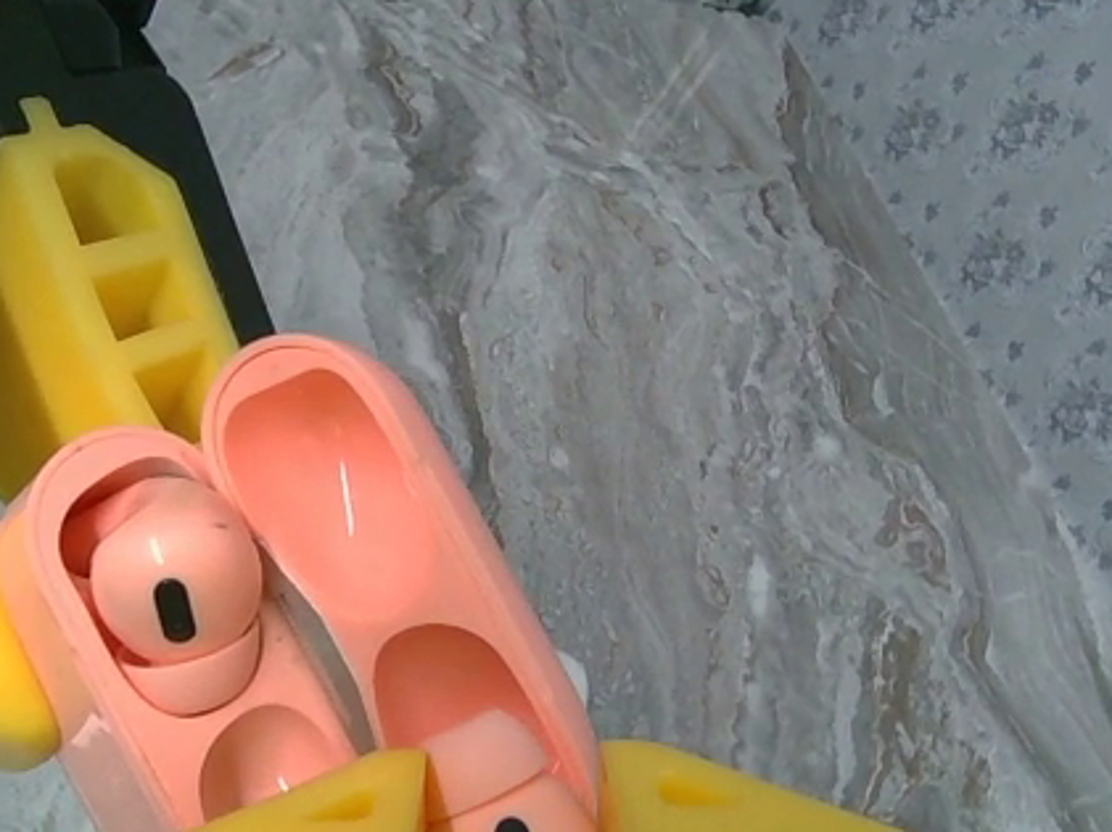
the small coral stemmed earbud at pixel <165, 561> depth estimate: 9.2cm.
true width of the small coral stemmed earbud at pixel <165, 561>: 1.5cm.
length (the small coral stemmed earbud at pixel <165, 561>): 2.3cm.
